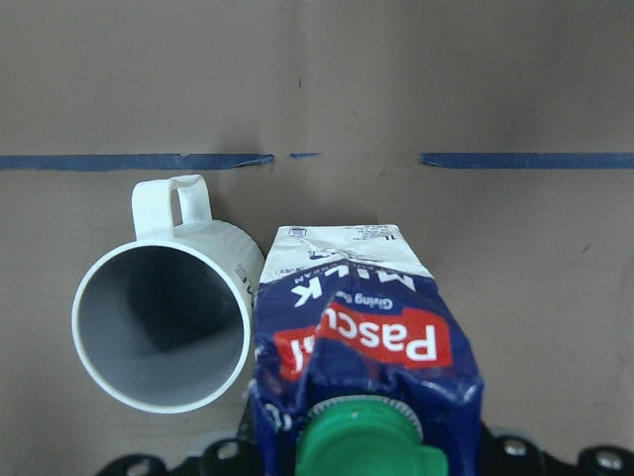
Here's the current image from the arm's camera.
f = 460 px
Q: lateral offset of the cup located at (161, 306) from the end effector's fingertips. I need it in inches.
left by 4.4 inches

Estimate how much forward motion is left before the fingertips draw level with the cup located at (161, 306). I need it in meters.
0.128 meters

